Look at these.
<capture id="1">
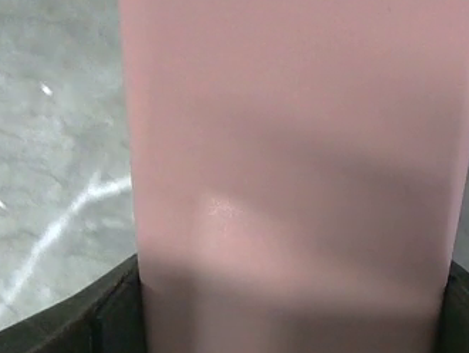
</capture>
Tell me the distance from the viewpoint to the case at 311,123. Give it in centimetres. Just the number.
10.7
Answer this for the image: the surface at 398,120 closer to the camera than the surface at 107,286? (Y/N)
Y.
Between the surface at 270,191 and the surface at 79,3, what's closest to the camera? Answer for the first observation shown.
surface at 270,191
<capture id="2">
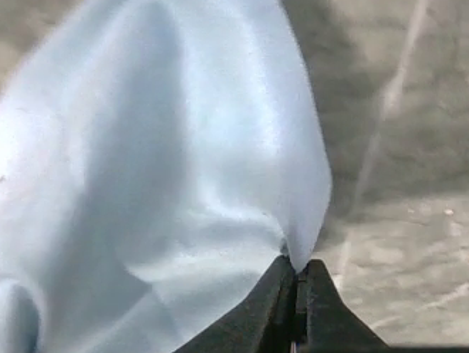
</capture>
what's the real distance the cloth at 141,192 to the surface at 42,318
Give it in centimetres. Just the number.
4.4
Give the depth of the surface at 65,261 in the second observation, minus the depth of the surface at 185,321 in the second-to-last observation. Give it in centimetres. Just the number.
3.8
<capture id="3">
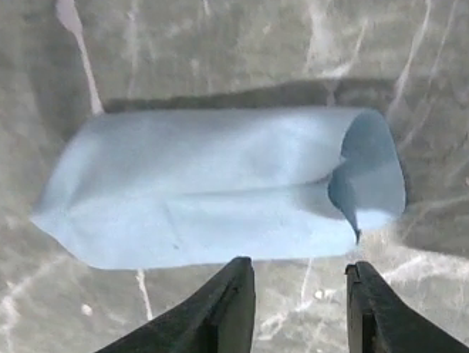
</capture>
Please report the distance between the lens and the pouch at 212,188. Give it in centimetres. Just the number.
17.2
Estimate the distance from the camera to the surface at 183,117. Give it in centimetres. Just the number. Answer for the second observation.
15.3
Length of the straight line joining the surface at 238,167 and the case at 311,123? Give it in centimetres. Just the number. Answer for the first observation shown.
1.8
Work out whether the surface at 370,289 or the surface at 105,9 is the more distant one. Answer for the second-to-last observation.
surface at 370,289
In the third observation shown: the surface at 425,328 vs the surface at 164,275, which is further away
surface at 164,275
